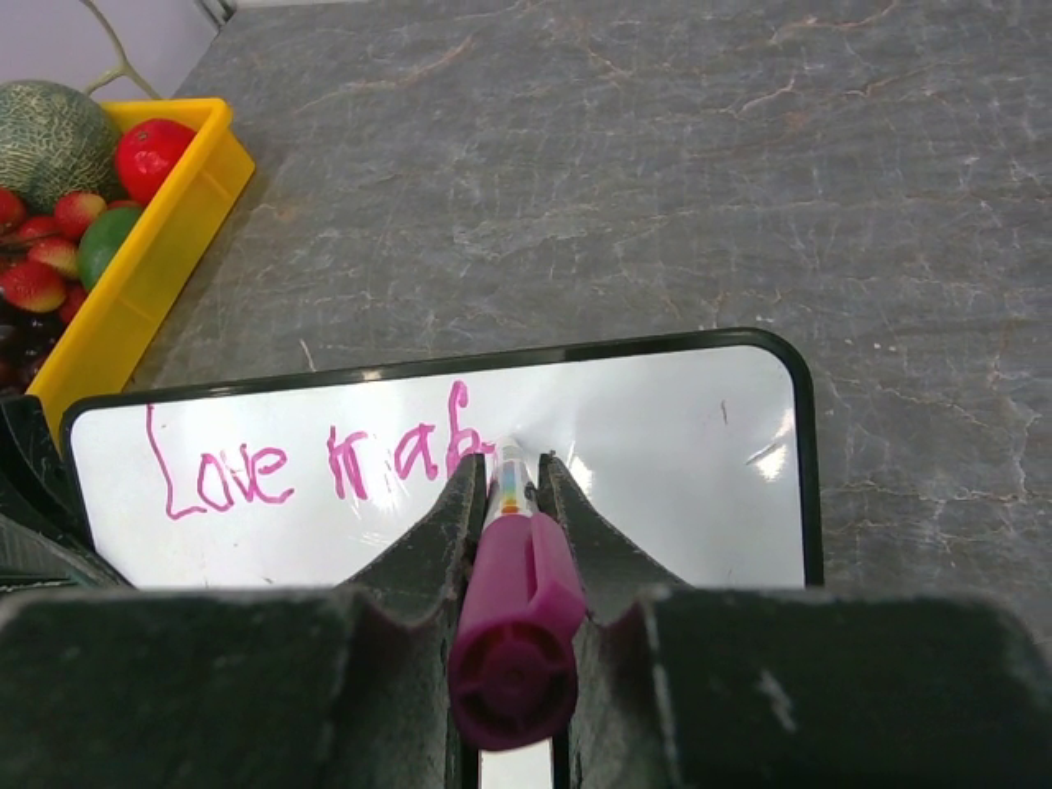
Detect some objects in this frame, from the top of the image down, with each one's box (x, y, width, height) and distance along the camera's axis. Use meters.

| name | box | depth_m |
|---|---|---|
| green melon | [0, 81, 122, 133] | 0.512 |
| yellow plastic basket | [28, 99, 227, 338] | 0.461 |
| red tomato | [115, 118, 81, 87] | 0.508 |
| small red fruit | [54, 192, 53, 50] | 0.501 |
| small red fruit | [15, 215, 44, 27] | 0.510 |
| small red fruit | [26, 237, 53, 42] | 0.493 |
| small red fruit | [58, 284, 29, 40] | 0.490 |
| white whiteboard | [67, 345, 738, 243] | 0.207 |

